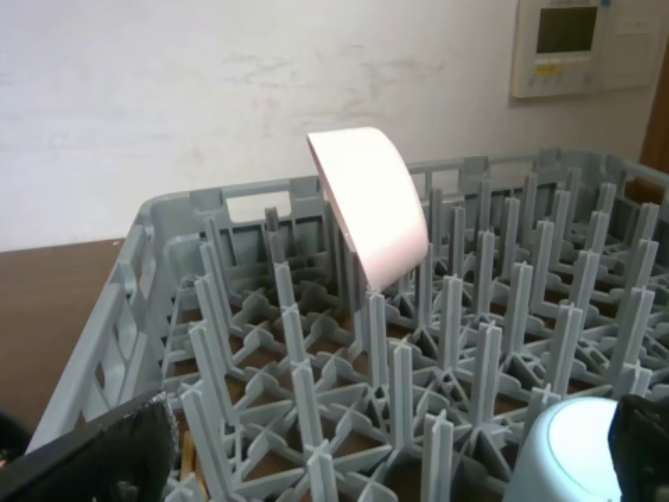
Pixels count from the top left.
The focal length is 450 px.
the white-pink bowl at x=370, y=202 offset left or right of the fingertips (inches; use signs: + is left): 0.4
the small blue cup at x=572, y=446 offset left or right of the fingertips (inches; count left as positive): -2.8
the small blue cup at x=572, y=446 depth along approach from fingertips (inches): 2.1
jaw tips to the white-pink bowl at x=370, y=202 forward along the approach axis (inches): 7.2
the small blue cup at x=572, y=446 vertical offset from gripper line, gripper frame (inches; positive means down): 2.7
